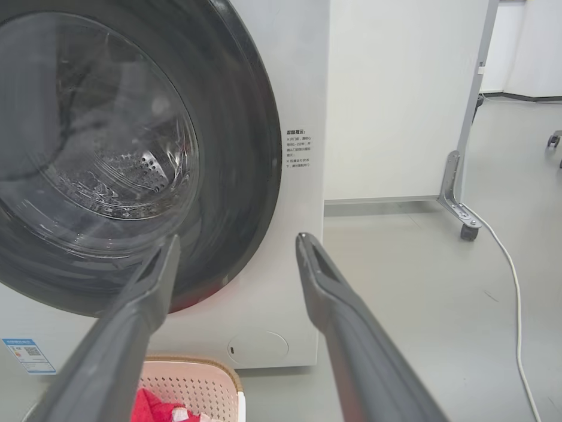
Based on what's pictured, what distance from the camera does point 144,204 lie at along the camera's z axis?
1.359 feet

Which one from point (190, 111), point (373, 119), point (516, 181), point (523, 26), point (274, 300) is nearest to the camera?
point (190, 111)

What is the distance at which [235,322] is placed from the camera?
0.480 metres

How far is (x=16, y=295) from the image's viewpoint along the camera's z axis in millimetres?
420

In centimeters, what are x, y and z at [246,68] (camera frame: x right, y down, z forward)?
(-3.5, -14.3, 30.5)

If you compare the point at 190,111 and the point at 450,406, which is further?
the point at 450,406

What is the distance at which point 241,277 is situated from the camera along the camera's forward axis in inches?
17.29

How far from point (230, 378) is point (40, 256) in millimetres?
330

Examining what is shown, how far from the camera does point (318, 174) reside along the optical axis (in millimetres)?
383

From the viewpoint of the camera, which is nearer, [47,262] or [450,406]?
[47,262]

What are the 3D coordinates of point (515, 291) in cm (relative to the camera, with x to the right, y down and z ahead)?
(57.9, 19.9, 76.4)

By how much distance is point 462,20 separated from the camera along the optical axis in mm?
864

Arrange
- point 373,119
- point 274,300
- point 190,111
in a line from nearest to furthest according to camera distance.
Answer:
1. point 190,111
2. point 274,300
3. point 373,119

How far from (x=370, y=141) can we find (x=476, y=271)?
47.5cm

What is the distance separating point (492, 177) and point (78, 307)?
5.432 ft

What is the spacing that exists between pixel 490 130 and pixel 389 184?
1.627 metres

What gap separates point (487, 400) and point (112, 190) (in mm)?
714

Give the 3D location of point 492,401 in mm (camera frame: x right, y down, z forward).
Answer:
(367, 331, 511)

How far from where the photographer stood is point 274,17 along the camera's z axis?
304 mm

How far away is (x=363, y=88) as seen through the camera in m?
0.903

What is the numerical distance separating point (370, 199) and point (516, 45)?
9.812ft

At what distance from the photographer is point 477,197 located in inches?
49.23

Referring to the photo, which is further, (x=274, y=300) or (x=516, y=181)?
(x=516, y=181)
